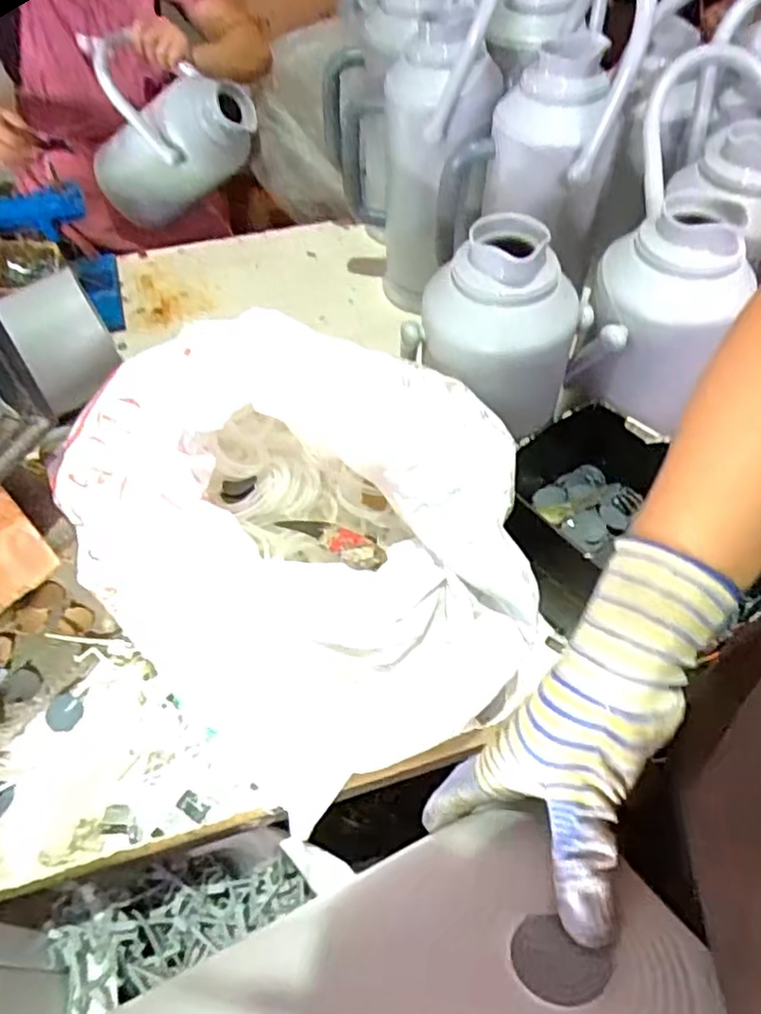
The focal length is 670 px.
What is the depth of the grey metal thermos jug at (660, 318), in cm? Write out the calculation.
Endpoints: (737, 206), (617, 414)
Real size ≈ 25.4 cm
Size in the image = √((737 - 617)² + (414 - 206)²) = 240 px
Distance = focal length × real size / size in the image = 670 × 25.4 / 240 = 70.9 cm
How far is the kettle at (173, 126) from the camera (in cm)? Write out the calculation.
Endpoints: (128, 32), (128, 221)
Real size ≈ 31.1 cm
Size in the image = 221 - 32 = 189 px
Distance = focal length × real size / size in the image = 670 × 31.1 / 189 = 110.2 cm
